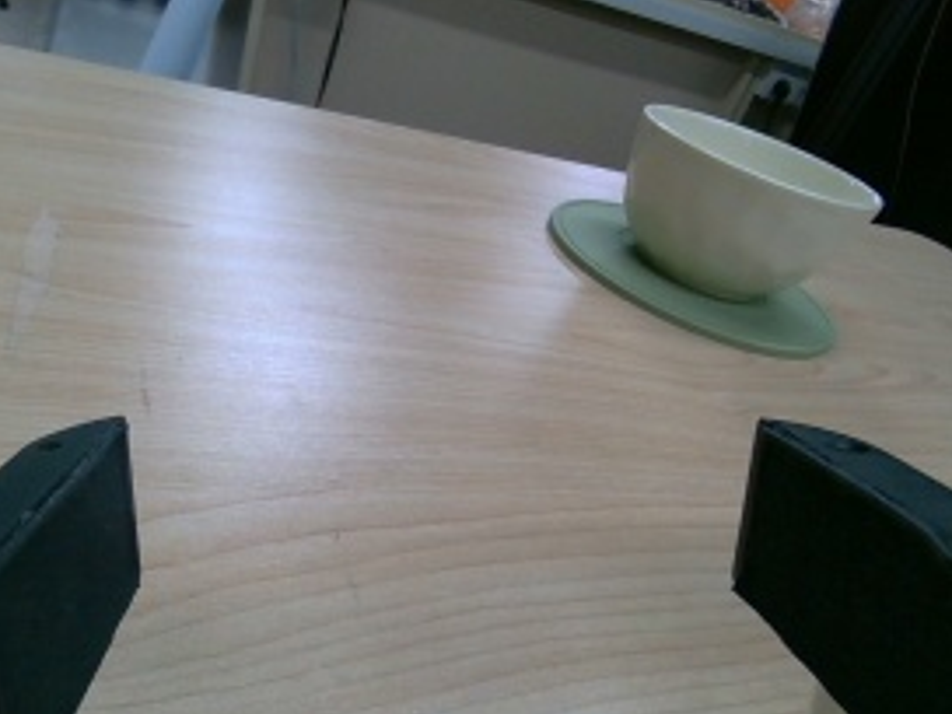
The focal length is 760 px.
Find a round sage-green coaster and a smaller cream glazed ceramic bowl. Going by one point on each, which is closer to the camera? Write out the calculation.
Round sage-green coaster: pixel (782, 327), depth ≈ 37.2 cm
Smaller cream glazed ceramic bowl: pixel (743, 211), depth ≈ 33.1 cm
Comparison: 33.1 < 37.2
Closer to the camera: smaller cream glazed ceramic bowl
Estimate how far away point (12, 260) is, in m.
0.238
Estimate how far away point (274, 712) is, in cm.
14.3
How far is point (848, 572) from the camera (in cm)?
8.3
